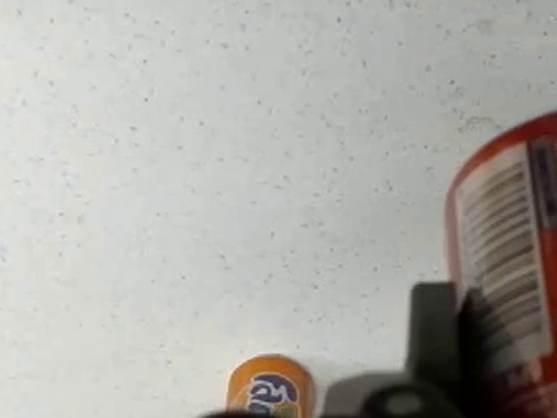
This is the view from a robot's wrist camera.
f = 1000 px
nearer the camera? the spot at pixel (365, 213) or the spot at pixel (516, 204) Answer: The spot at pixel (516, 204)
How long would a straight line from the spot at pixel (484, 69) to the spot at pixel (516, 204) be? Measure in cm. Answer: 42.7 cm
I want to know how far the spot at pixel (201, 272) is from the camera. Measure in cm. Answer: 65.3 cm
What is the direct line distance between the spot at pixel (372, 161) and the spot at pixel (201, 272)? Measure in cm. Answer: 13.4 cm
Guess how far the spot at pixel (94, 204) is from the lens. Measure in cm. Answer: 63.0 cm
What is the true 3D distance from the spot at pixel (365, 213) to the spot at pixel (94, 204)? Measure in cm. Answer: 16.2 cm
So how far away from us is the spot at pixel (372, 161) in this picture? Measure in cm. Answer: 60.4 cm
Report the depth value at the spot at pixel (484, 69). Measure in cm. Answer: 56.8 cm
